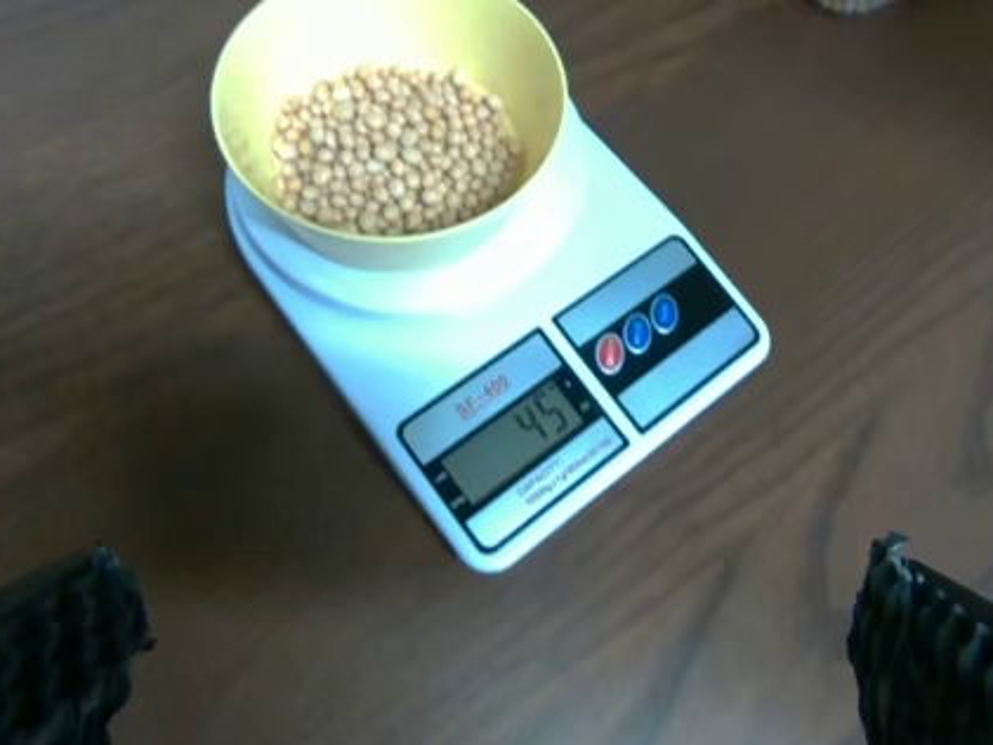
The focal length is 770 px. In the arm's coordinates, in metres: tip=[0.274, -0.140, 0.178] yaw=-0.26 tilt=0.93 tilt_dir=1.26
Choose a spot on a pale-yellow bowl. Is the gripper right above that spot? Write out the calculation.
Pale-yellow bowl: pixel (411, 12)
Where the gripper would land: (461, 675)
Error right in the image ≈ -0.028 m
Error up in the image ≈ 0.227 m
Image right, in the arm's axes = (cos(yaw), sin(yaw)) = (cos(-0.26), sin(-0.26)) = (0.966, -0.257)
Image up, in the arm's axes = (-sin(yaw), cos(yaw)) = (0.257, 0.966)
Move = error right × image right + error up × image up = -0.028 × (0.966, -0.257) + 0.227 × (0.257, 0.966) = (0.031, 0.226) m
Target = tip + move = (0.274, -0.140) + (0.031, 0.226) = (0.305, 0.086) m
Length of the move = √(0.031² + 0.226²) = 0.228 m
Lined up (within 0.02 m)? 0.228 ≥ 0.02, so no
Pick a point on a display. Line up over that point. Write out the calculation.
Display: pixel (536, 423)
Where the gripper would land: (461, 675)
Error right in the image ≈ 0.024 m
Error up in the image ≈ 0.084 m
Image right, in the arm's axes = (cos(yaw), sin(yaw)) = (cos(-0.26), sin(-0.26)) = (0.966, -0.257)
Image up, in the arm's axes = (-sin(yaw), cos(yaw)) = (0.257, 0.966)
Move = error right × image right + error up × image up = 0.024 × (0.966, -0.257) + 0.084 × (0.257, 0.966) = (0.045, 0.075) m
Target = tip + move = (0.274, -0.140) + (0.045, 0.075) = (0.319, -0.065) m
Length of the move = √(0.045² + 0.075²) = 0.087 m
Lined up before moving (within 0.02 m)? 0.087 ≥ 0.02, so no
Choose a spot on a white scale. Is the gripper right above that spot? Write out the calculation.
White scale: pixel (527, 361)
Where the gripper would land: (461, 675)
Error right in the image ≈ 0.020 m
Error up in the image ≈ 0.106 m
Image right, in the arm's axes = (cos(yaw), sin(yaw)) = (cos(-0.26), sin(-0.26)) = (0.966, -0.257)
Image up, in the arm's axes = (-sin(yaw), cos(yaw)) = (0.257, 0.966)
Move = error right × image right + error up × image up = 0.020 × (0.966, -0.257) + 0.106 × (0.257, 0.966) = (0.047, 0.097) m
Target = tip + move = (0.274, -0.140) + (0.047, 0.097) = (0.321, -0.043) m
Length of the move = √(0.047² + 0.097²) = 0.108 m
Lined up (within 0.02 m)? 0.108 ≥ 0.02, so no
